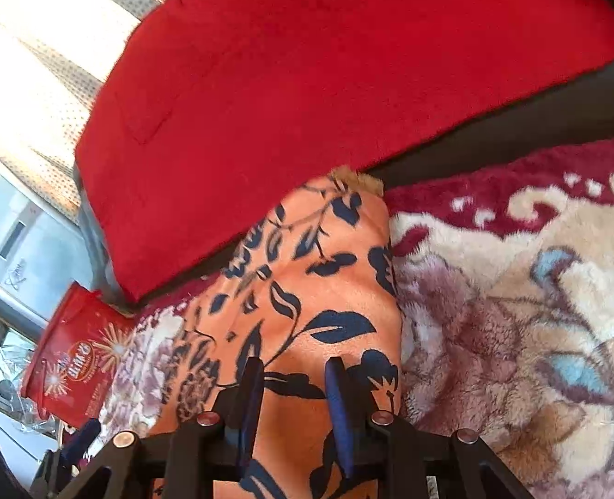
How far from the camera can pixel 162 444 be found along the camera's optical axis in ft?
0.199

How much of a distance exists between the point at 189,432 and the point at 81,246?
1.428m

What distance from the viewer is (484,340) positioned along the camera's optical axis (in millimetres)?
135

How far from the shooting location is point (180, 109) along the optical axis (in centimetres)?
38.9

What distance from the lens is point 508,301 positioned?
0.454 ft

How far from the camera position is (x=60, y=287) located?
3.012 ft

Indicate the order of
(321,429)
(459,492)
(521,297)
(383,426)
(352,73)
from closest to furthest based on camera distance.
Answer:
(459,492), (383,426), (321,429), (521,297), (352,73)

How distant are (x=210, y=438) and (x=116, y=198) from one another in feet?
2.217

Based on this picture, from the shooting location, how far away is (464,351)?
0.139 m

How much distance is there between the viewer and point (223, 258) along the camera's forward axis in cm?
44.7

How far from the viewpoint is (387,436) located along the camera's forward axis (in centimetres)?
6.3

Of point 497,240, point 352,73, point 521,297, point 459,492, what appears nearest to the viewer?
point 459,492

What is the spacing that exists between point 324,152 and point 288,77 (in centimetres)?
10.6

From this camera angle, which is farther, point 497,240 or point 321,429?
point 497,240

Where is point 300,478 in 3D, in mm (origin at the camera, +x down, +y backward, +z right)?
(93, -88, -1)

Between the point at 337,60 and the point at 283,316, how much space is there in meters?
0.275

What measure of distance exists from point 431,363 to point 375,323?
5.2cm

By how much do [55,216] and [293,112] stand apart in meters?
1.327

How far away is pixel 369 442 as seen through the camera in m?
0.065

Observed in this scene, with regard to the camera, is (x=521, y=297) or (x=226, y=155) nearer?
(x=521, y=297)

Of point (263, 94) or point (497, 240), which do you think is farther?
point (263, 94)

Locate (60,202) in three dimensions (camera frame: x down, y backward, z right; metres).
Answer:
(-0.276, -0.949, -1.150)

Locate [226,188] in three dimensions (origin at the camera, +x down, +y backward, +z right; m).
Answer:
(-0.092, -0.397, -0.116)
